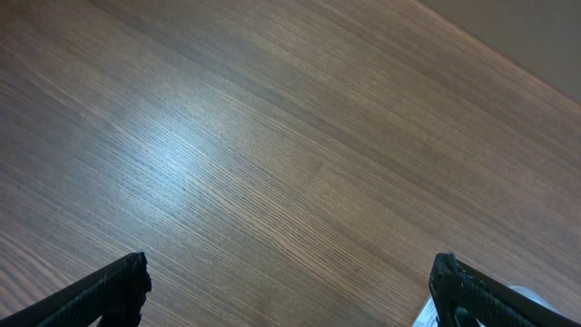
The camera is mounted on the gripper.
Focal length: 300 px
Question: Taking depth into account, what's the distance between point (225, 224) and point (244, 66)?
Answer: 18 centimeters

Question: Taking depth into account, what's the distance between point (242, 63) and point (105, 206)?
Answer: 21 centimeters

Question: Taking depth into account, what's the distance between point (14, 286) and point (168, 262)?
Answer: 12 centimeters

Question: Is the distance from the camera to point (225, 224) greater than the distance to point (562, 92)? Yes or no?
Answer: no

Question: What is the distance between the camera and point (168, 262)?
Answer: 27 centimeters

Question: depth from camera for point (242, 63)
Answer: 34 centimeters

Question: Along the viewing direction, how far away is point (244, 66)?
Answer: 34 centimeters

